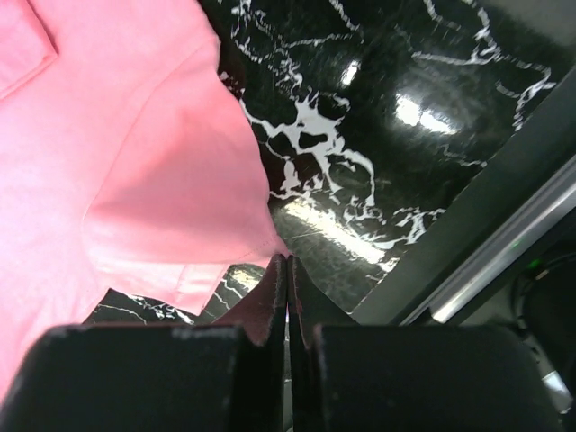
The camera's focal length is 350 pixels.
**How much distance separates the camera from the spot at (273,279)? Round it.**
Close to 12 centimeters.

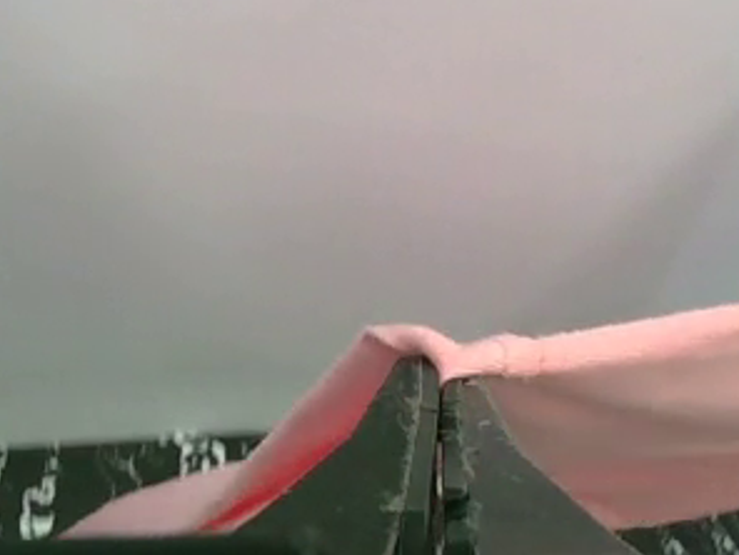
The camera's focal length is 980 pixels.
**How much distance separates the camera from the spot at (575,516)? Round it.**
Close to 9 centimeters.

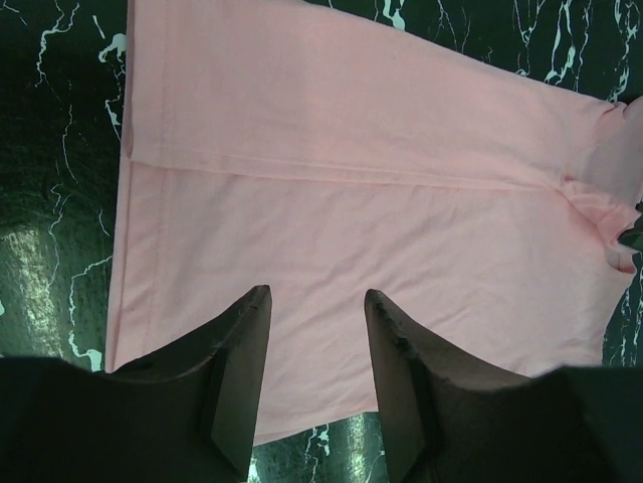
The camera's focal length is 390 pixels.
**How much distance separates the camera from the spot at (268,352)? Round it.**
Close to 30 centimeters.

